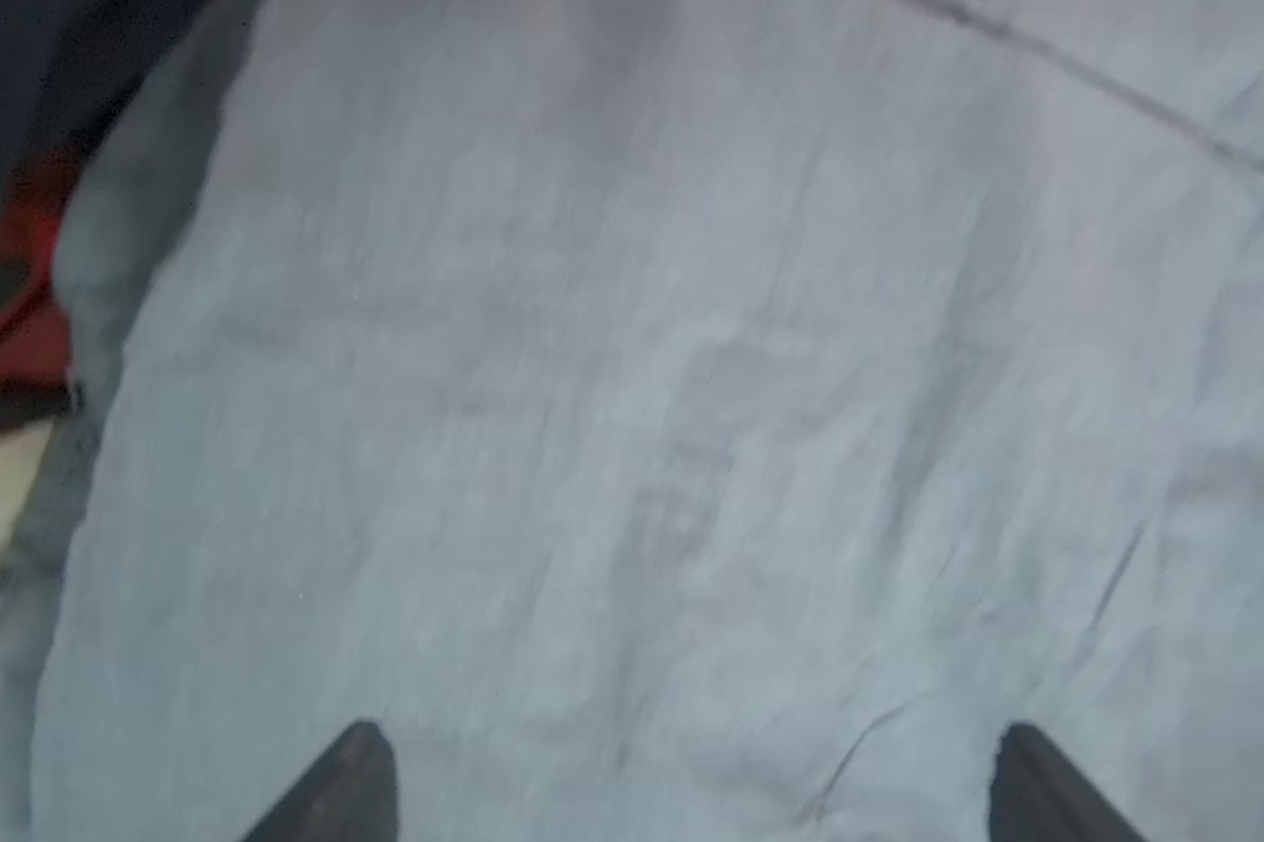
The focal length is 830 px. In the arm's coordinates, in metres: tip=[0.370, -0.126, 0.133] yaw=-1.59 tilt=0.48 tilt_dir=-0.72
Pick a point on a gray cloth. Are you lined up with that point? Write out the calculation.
Gray cloth: at (935, 263)
Where the gripper would land: (520, 467)
Gap right in the image ≈ 0.117 m
Gap up in the image ≈ 0.044 m
Image right, in the arm's axes = (cos(yaw), sin(yaw)) = (cos(-1.59), sin(-1.59)) = (-0.019, -1.000)
Image up, in the arm's axes = (-sin(yaw), cos(yaw)) = (1.000, -0.019)
Move = gap right · image right + gap up · image up = 0.117 · (-0.019, -1.000) + 0.044 · (1.000, -0.019) = (0.042, -0.118) m
Target = tip + move = (0.370, -0.126) + (0.042, -0.118) = (0.412, -0.244) m
Distance to move = √(0.042² + (-0.118)²) = 0.125 m
Lined up (within 0.02 m)? 0.125 ≥ 0.02, so no
